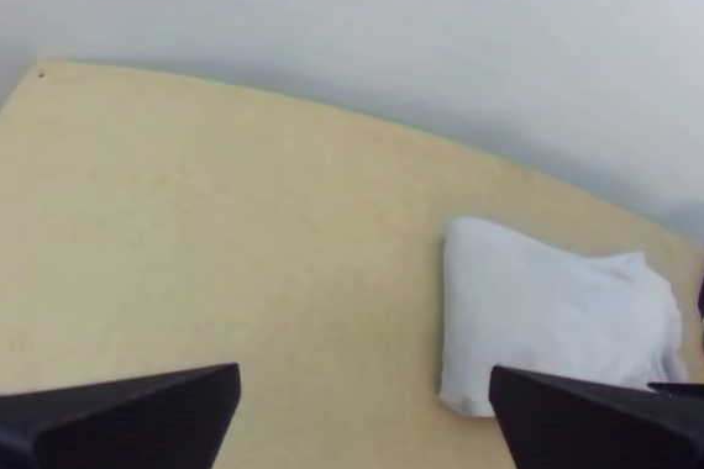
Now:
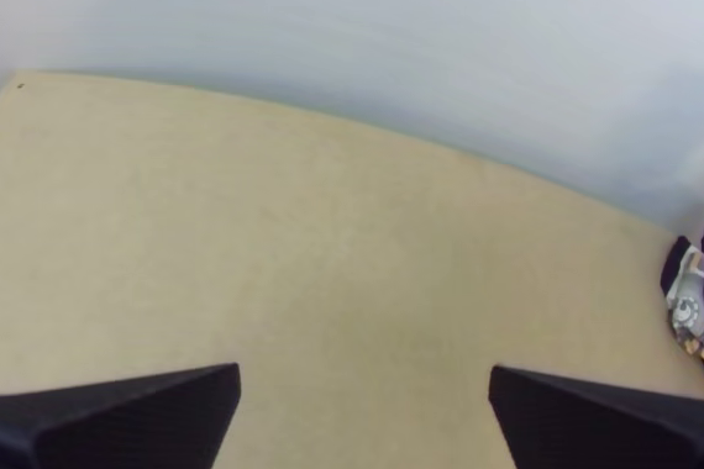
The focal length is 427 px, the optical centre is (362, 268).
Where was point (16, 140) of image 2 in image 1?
[35, 126]
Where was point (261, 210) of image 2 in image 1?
[290, 211]
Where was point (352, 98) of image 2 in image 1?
[391, 96]
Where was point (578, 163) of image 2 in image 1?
[620, 175]
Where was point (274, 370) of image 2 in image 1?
[297, 385]
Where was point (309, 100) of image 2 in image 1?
[345, 96]
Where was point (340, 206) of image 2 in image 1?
[374, 210]
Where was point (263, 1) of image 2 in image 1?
out of view
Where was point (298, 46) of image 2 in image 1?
[335, 39]
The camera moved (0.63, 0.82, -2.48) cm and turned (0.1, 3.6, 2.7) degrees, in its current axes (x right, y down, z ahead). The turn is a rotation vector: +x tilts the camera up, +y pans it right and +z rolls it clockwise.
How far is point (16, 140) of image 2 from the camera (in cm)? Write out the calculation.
Same point in image 1: (35, 126)
Lens distortion: too large to triangulate
Estimated depth ≈ 32.3 cm
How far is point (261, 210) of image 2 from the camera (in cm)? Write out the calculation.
Same point in image 1: (290, 211)
Lens distortion: small
Without the rotation = (290, 211) rotated by (-0.1, -3.6, -2.7) degrees = (259, 215)
Disparity in y = 215 - 210 = 5 px, too small to triangulate
Estimated depth ≈ 38.7 cm
